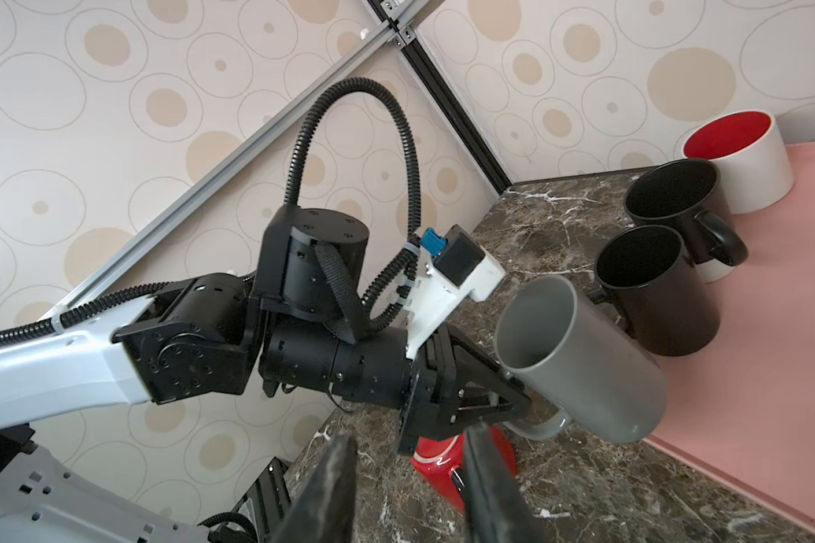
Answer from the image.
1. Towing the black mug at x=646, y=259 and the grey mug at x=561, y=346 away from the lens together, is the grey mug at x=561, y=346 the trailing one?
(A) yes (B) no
(A) yes
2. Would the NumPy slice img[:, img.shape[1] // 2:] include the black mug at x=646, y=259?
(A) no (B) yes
(B) yes
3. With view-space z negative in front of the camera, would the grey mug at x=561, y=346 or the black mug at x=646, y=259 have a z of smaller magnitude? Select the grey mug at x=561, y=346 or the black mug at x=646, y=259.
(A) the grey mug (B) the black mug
(A) the grey mug
